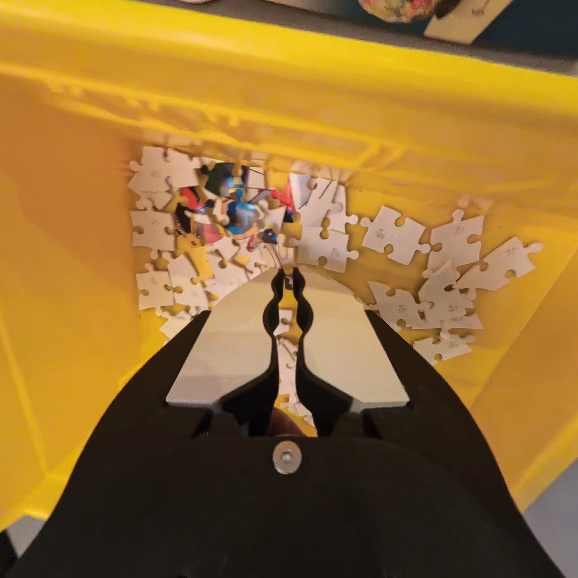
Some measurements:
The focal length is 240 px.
### What's the depth of the spot at [35, 352] in this frame?
Approx. 4.8 inches

### If I drew a straight line from the spot at [542, 178] to the yellow plastic bin near [281, 94], how long would it be?
Approx. 2.9 inches

### Determine whether the spot at [87, 188] or the yellow plastic bin near [281, 94] is closer to the camera.
The yellow plastic bin near [281, 94]

